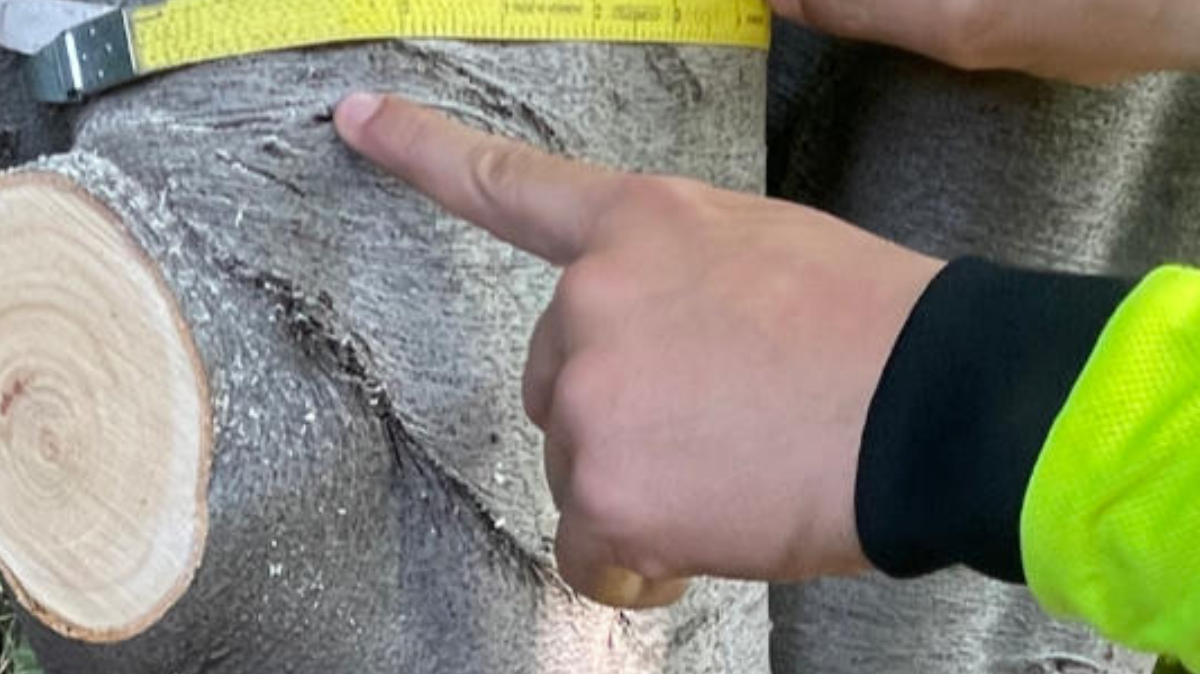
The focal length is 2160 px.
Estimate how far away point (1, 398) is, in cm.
58.2
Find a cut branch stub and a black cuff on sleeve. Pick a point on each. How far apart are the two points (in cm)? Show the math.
Cut branch stub: at (66, 398), depth ≈ 57.0 cm
Black cuff on sleeve: at (971, 414), depth ≈ 50.7 cm
Offset in the image plane ≈ 22.5 cm
Depth offset = 57.0 − 50.7 = 6.3 cm
Total distance = √(offset in the image plane² + depth offset²) = √(22.5² + 6.3²) = 23.4 cm
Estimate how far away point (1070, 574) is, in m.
0.50
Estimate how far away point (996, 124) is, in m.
0.71
